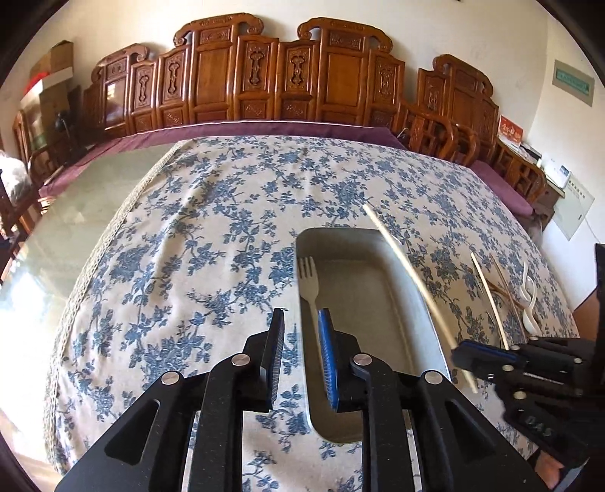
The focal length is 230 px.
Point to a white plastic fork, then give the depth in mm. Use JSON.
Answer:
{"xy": [308, 280], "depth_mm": 258}

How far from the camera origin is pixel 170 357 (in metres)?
0.191

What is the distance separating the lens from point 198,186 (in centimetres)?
37.7

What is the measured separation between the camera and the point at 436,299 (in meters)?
0.264

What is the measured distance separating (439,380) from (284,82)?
4.332 ft

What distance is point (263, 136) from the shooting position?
0.575 metres

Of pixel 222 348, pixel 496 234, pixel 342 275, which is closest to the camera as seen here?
pixel 222 348

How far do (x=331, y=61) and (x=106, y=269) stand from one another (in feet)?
4.278

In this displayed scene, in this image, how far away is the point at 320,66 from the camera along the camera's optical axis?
0.914 meters

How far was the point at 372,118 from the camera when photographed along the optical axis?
108.1 centimetres

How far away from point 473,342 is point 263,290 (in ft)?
0.705

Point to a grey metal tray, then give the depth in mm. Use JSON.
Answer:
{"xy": [420, 326], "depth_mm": 201}

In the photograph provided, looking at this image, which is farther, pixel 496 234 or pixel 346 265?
pixel 496 234

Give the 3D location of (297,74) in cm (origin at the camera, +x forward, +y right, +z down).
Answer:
(93.9, -2.4, -95.3)

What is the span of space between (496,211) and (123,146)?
1604 millimetres

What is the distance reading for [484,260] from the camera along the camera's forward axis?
324 millimetres

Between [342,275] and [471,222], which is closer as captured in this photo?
[342,275]

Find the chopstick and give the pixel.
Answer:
[410,271]

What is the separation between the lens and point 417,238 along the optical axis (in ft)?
1.119

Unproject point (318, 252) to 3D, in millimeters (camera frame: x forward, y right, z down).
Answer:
(274, 19, -6)
